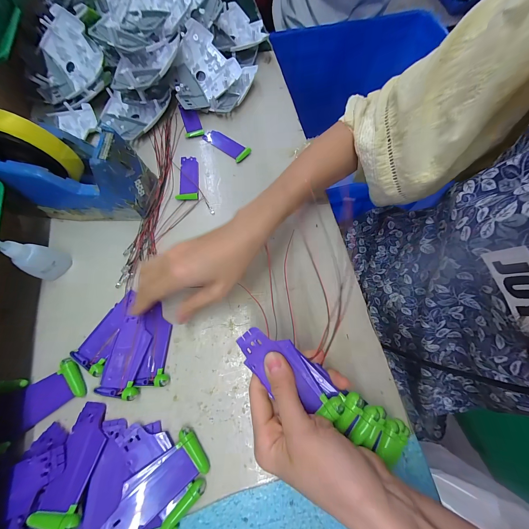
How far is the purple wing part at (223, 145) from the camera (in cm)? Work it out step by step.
Edge pixels: (208, 131), (245, 158)
Physical size ≈ 7.2 cm
Apparent size = √((245 - 208)² + (158 - 131)²) = 46 px
Focal length ≈ 230 px
Depth = focal length · physical size / apparent size = 230 · 7.2 / 46 = 36.0 cm
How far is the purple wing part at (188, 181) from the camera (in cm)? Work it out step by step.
Edge pixels: (189, 157), (186, 200)
Physical size ≈ 6.4 cm
Apparent size = √((189 - 186)² + (200 - 157)²) = 43 px
Depth = focal length · physical size / apparent size = 230 · 6.4 / 43 = 34.2 cm
